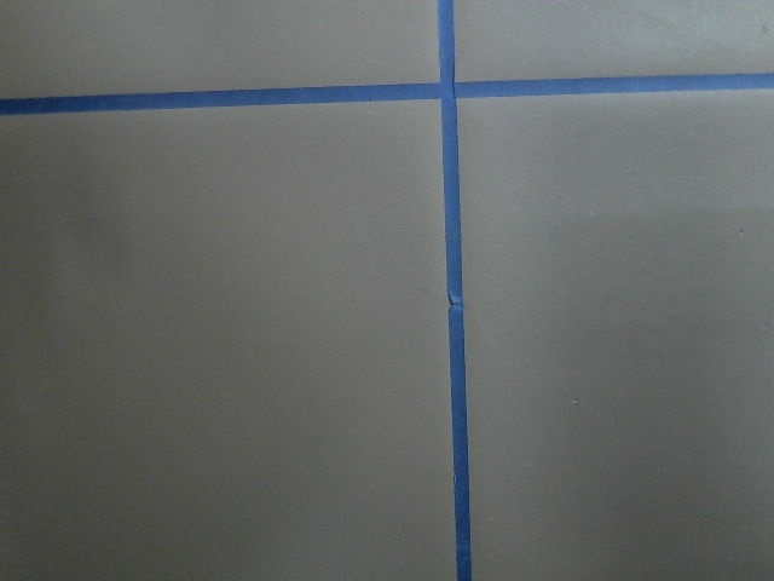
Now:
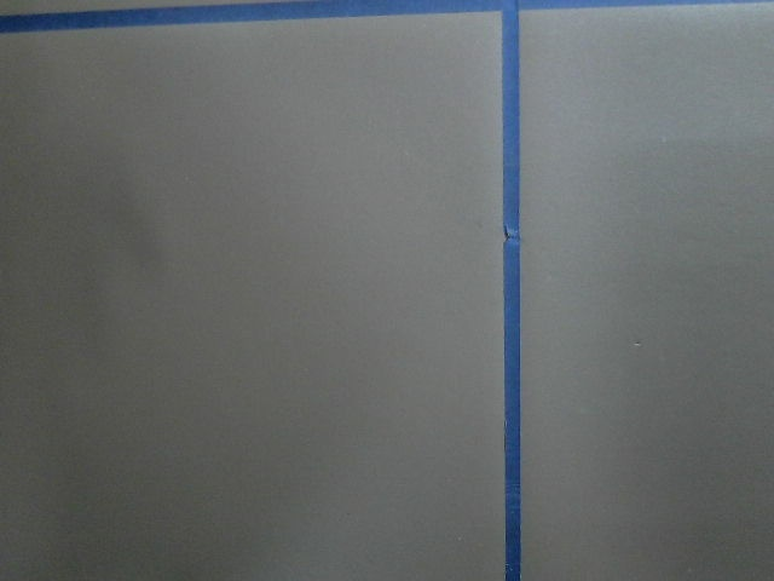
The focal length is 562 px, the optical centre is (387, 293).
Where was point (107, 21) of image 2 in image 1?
[72, 106]
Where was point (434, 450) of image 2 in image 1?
[388, 506]
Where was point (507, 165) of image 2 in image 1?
[449, 238]
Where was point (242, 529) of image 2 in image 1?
out of view
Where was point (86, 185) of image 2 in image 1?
[51, 260]
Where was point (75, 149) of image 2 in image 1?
[41, 225]
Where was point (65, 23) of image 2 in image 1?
[33, 108]
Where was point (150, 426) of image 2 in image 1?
[113, 489]
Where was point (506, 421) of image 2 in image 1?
[455, 477]
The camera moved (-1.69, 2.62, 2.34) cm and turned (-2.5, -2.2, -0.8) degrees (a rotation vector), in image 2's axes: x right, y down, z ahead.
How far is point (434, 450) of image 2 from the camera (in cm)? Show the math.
In image 1: (388, 506)
Lens distortion: small
Corrected for the turn = (388, 506) rotated by (2.5, 2.2, 0.8) degrees = (407, 479)
Shift in y = 479 − 450 = 29 px
Pixels from centre = 479 − 293 = 186 px
Depth = (focal length × move down − pixels from centre × move ahead) / shift = (562 × 2.62 − 186 × 2.34) / 29 = (1472.44 − 435.24) / 29 = 1037.2 / 29 = 35.8 cm
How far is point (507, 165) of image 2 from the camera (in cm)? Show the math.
In image 1: (449, 238)
Lens distortion: small
Corrected for the turn = (449, 238) rotated by (2.5, 2.2, 0.8) degrees = (472, 214)
Shift in y = 214 − 165 = 49 px
Pixels from centre = 214 − 293 = -79 px
Depth = (focal length × move down − pixels from centre × move ahead) / shift = (562 × 2.62 − (-79) × 2.34) / 49 = (1472.44 − (-184.86)) / 49 = 1657.3 / 49 = 33.8 cm
